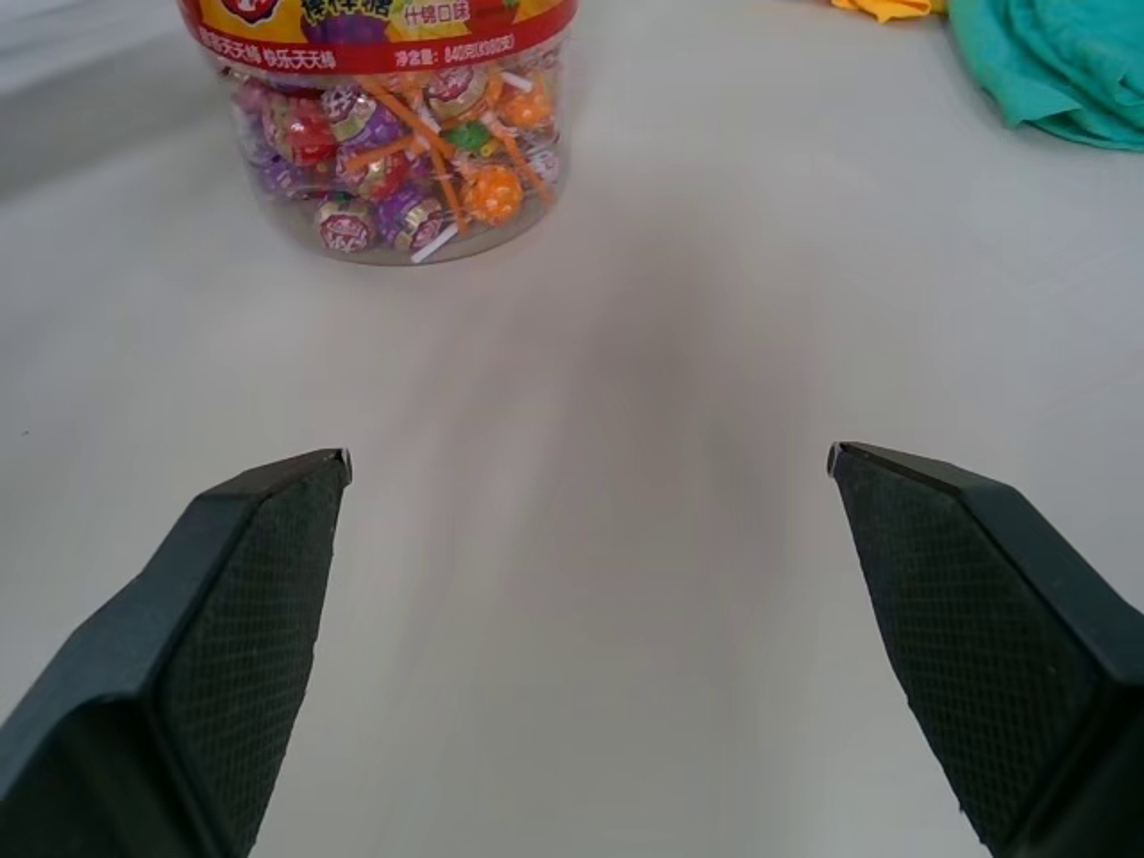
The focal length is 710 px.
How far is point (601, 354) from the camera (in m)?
0.263
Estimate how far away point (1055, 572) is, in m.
0.064
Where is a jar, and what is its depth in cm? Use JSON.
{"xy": [399, 120], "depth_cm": 23.3}
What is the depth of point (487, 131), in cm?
24.9
